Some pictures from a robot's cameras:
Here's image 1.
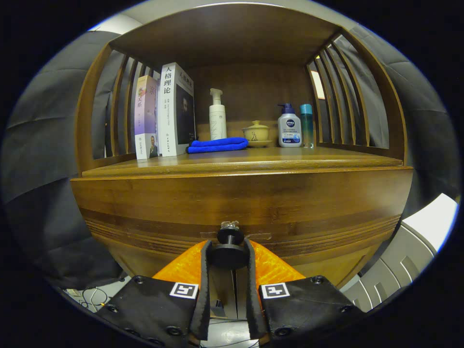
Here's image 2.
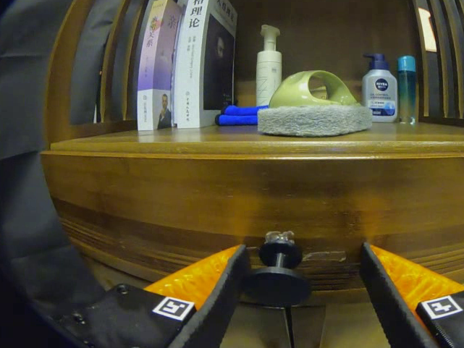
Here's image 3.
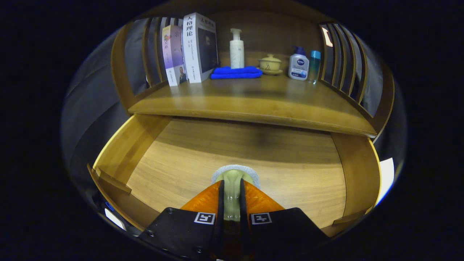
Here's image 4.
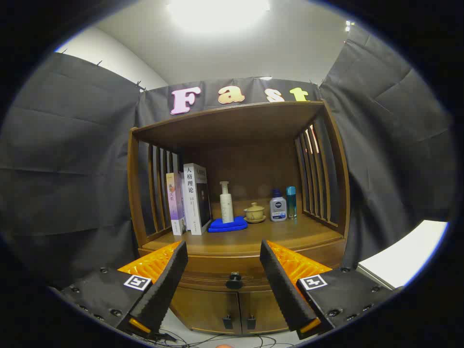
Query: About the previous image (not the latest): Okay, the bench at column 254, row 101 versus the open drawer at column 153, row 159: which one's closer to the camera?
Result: The bench
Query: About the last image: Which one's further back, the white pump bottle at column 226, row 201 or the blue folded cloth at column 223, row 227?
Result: The white pump bottle
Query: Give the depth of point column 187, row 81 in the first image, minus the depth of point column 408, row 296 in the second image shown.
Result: 29cm
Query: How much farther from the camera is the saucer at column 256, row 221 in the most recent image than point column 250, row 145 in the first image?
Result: 15cm
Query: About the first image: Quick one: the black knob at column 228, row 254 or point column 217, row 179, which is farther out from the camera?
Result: Point column 217, row 179
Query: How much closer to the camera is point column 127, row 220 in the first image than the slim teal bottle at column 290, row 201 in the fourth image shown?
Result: 38cm
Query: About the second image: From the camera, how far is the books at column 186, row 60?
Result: Around 29cm
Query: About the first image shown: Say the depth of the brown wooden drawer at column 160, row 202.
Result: Around 17cm
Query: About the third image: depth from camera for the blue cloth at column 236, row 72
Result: Around 28cm
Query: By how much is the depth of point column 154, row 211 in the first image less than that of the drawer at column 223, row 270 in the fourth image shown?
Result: 13cm
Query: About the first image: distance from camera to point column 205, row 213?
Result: Around 17cm
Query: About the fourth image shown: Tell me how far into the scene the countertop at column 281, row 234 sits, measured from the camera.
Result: Around 41cm
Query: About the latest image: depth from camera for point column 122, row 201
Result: Around 78cm
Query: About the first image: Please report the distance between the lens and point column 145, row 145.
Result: Around 31cm
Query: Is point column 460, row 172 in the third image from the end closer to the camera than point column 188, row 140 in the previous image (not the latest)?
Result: Yes
